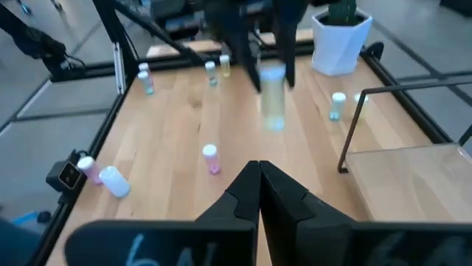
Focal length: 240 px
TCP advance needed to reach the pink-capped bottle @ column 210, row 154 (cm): 29.7
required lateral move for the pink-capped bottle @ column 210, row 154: left
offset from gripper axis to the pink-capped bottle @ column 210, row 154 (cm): left: 5.5, then down: 13.5
